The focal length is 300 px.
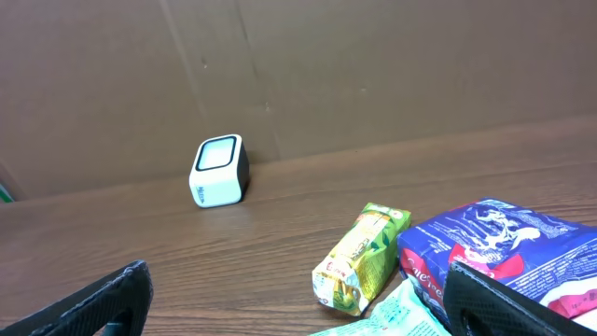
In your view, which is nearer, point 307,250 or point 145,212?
point 307,250

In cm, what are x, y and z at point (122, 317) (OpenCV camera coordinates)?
(-4.7, 4.1, 8.1)

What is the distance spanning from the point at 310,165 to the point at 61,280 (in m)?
0.440

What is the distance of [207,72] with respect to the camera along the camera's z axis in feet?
1.969

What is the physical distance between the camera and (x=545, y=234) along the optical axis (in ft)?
0.709

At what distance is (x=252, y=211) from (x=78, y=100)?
1.701 ft

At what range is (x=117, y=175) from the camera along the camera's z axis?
766 millimetres

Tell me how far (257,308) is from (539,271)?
24.7cm

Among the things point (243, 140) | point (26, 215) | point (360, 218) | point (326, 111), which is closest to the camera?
point (360, 218)

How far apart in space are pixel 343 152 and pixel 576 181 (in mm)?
349

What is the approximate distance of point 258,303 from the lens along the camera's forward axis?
32.2 centimetres

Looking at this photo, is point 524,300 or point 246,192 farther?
point 246,192

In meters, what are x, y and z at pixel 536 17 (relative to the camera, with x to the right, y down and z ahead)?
(0.377, -0.233, 0.469)

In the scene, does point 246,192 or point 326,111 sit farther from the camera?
point 326,111

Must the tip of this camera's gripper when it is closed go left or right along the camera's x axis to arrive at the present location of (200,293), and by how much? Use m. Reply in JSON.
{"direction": "left", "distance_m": 0.113}

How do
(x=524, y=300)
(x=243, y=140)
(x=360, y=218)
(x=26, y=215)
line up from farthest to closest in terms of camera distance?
1. (x=26, y=215)
2. (x=243, y=140)
3. (x=360, y=218)
4. (x=524, y=300)

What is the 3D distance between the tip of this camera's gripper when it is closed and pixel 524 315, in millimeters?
58

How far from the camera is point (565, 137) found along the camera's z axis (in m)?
0.463

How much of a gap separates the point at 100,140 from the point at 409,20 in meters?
0.721

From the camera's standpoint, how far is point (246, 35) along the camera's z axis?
557 mm

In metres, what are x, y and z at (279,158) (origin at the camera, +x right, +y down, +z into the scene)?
(-0.036, -0.018, 0.660)

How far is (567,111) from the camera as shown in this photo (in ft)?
1.710

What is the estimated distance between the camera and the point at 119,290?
0.257ft

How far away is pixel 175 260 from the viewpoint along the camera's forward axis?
42.3 cm

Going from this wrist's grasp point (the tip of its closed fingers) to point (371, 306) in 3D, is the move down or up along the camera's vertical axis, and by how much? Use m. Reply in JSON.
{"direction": "down", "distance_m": 0.098}

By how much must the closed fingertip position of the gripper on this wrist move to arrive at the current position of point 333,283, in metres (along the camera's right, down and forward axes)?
(0.034, 0.071, 0.178)

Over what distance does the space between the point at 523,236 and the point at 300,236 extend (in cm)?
25.1
